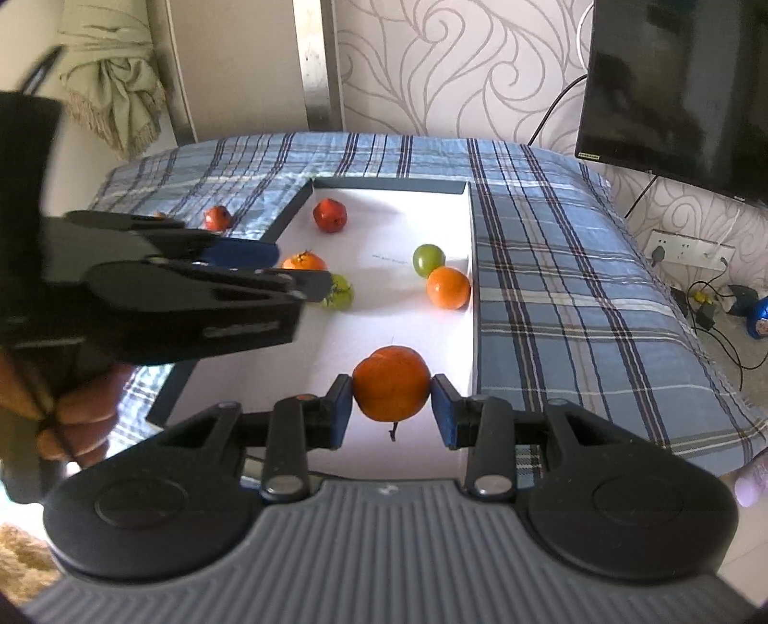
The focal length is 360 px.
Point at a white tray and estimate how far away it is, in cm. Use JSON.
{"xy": [388, 224], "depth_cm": 35.7}
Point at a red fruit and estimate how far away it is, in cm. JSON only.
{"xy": [329, 213], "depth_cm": 33.8}
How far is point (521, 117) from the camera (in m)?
0.598
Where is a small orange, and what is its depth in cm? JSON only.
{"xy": [449, 289], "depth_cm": 24.7}
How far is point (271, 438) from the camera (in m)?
0.071
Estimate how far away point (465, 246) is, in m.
0.315
